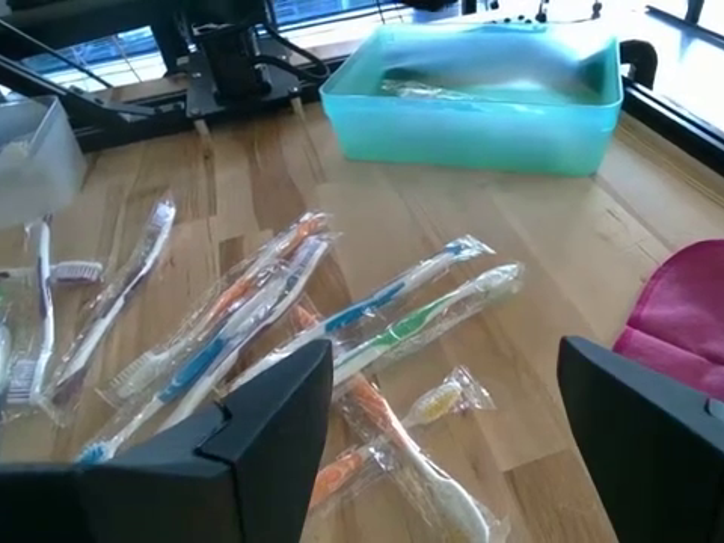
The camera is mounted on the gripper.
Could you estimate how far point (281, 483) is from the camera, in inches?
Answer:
I'd say 3.0 in.
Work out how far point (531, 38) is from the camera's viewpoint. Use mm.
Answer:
About 528 mm.
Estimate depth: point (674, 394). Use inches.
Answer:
It's 2.8 in away.
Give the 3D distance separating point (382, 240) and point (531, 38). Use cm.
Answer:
It's about 33.0 cm.
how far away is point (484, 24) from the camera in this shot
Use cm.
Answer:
I'd say 54.2 cm.
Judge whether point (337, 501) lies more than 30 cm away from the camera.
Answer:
No
